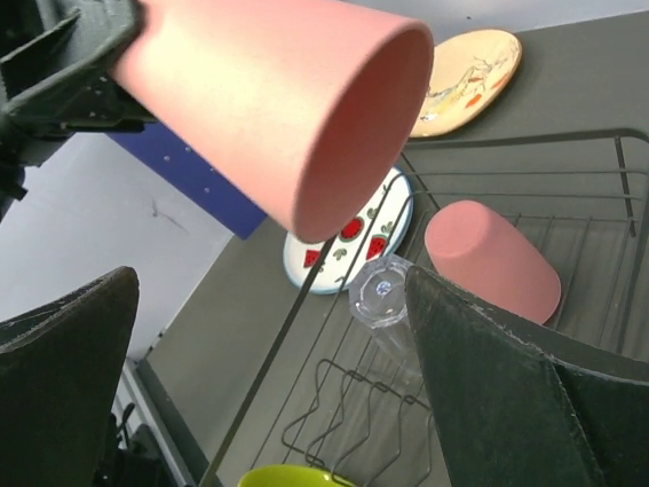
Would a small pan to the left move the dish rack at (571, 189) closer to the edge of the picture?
yes
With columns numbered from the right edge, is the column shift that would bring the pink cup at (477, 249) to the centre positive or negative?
positive
